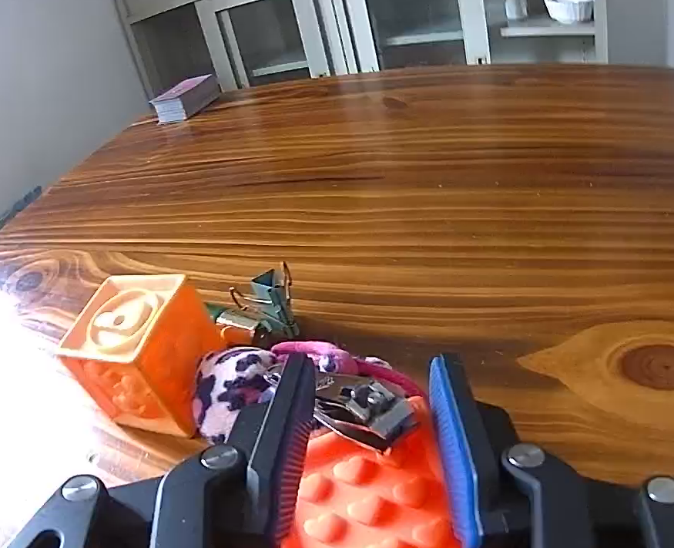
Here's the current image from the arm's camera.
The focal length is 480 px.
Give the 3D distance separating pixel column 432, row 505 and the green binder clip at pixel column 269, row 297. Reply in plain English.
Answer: Straight-line distance, pixel column 432, row 505 to the green binder clip at pixel column 269, row 297: 0.140 meters.
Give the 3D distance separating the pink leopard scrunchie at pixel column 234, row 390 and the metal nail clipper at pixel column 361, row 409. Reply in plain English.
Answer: Straight-line distance, the pink leopard scrunchie at pixel column 234, row 390 to the metal nail clipper at pixel column 361, row 409: 0.069 meters.
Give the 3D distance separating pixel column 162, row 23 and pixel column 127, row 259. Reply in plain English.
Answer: Straight-line distance, pixel column 162, row 23 to pixel column 127, row 259: 1.594 meters.
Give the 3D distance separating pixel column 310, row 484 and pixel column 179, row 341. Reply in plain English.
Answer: Straight-line distance, pixel column 310, row 484 to pixel column 179, row 341: 0.103 meters.
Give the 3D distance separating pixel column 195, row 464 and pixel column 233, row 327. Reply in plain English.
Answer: Straight-line distance, pixel column 195, row 464 to pixel column 233, row 327: 0.150 meters.
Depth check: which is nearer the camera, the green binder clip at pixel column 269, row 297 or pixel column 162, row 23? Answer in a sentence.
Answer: Weighing the green binder clip at pixel column 269, row 297 against pixel column 162, row 23 for camera distance, the nearer is the green binder clip at pixel column 269, row 297.
